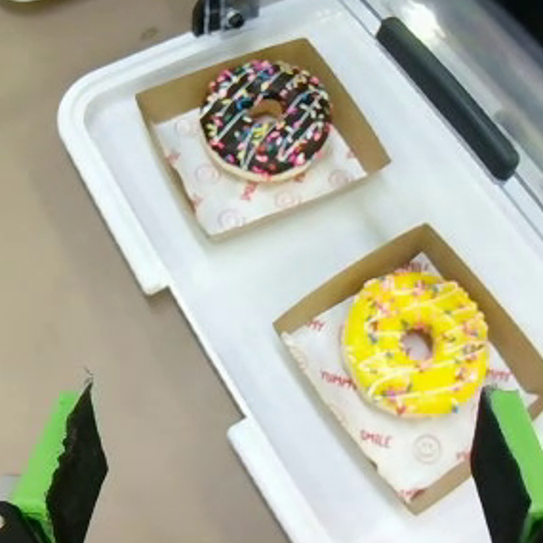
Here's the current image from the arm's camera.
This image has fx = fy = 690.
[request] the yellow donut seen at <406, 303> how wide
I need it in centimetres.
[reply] 9.0 centimetres or so.
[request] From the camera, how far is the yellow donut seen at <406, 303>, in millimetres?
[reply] I'd say 418 millimetres.
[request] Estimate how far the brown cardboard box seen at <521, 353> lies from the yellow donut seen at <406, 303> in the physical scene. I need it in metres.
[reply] About 0.083 metres.
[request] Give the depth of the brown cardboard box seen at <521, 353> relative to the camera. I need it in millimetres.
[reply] Its depth is about 417 millimetres.
